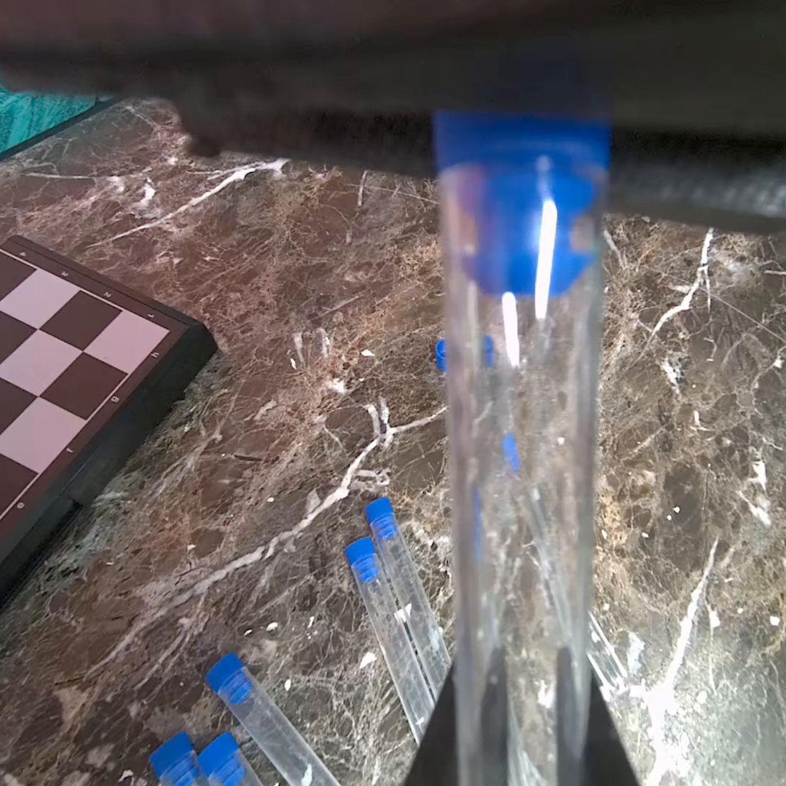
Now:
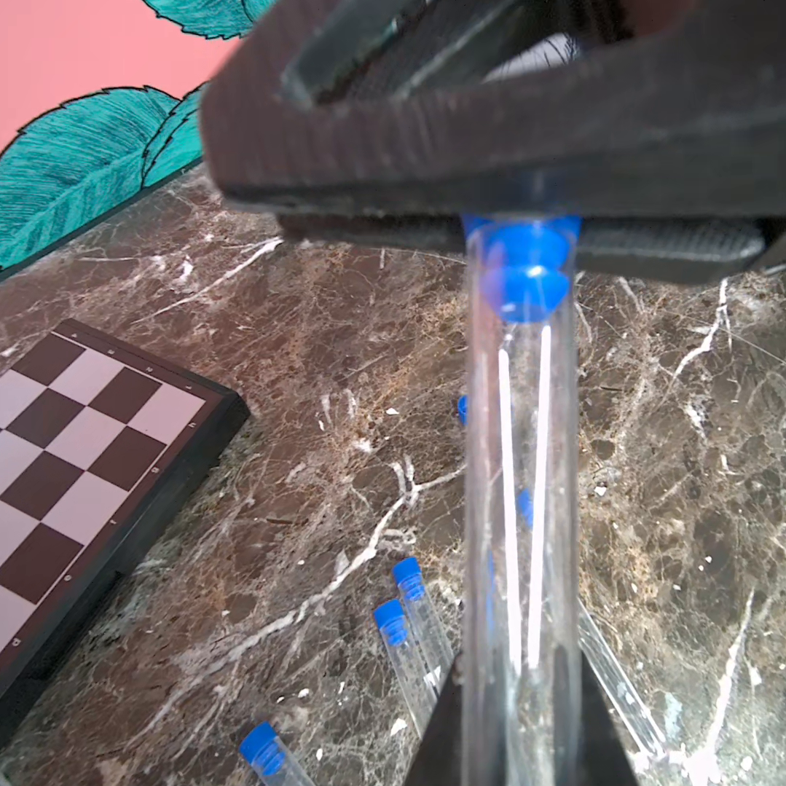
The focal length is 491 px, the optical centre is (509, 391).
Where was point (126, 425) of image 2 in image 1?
[82, 352]
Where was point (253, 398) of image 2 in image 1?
[220, 333]
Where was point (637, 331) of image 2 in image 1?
[619, 286]
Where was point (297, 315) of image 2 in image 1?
[268, 249]
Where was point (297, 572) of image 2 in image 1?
[266, 509]
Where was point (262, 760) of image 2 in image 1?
[229, 690]
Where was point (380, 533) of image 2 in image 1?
[353, 473]
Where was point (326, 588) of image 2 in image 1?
[297, 525]
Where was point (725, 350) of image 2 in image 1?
[703, 310]
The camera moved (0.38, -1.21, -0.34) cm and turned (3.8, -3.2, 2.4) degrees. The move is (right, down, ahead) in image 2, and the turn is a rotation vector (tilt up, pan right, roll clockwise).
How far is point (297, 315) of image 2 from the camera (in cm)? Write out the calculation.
Match in image 1: (268, 249)
Lens distortion: small, but non-square pixels can throw off triangulation
Depth by eye ≈ 39.8 cm
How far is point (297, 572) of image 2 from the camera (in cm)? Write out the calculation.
Match in image 1: (266, 509)
Lens distortion: small, but non-square pixels can throw off triangulation
Depth by eye ≈ 29.9 cm
